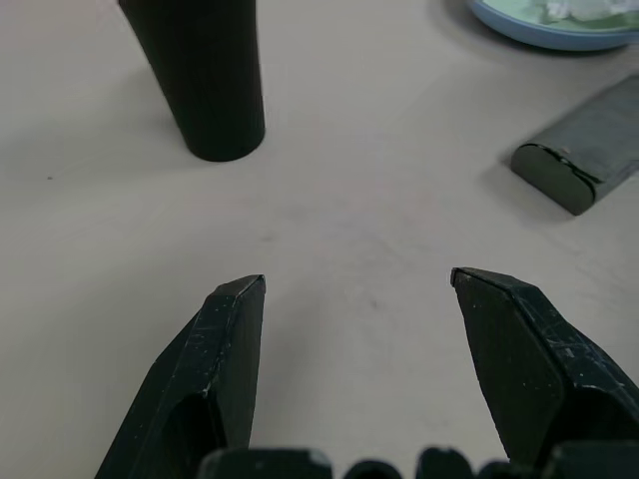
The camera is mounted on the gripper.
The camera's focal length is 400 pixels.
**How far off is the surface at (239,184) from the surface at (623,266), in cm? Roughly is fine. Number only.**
21

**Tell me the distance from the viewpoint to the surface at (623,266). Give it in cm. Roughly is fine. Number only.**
20

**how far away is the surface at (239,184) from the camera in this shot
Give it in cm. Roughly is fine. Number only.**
24

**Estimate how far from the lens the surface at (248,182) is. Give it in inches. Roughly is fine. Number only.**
9

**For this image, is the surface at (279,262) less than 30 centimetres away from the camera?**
yes

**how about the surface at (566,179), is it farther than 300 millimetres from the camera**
no

